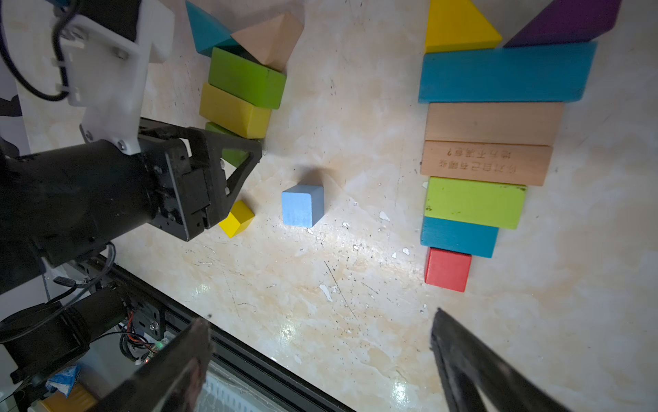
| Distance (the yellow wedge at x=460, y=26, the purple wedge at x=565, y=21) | 5.0 centimeters |
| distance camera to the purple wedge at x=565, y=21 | 12.2 centimeters |
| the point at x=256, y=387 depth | 33.8 centimeters |
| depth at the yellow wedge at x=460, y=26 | 13.9 centimeters |
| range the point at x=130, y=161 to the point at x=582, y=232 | 30.8 centimeters |
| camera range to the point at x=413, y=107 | 18.3 centimeters |
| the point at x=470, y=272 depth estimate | 19.5 centimeters |
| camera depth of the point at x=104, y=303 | 37.1 centimeters |
